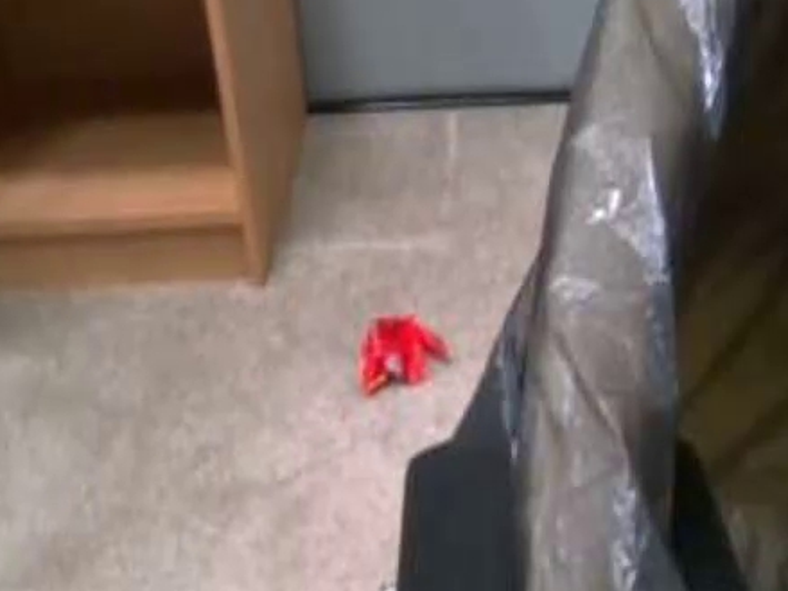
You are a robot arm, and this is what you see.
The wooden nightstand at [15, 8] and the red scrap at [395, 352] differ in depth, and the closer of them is the red scrap.
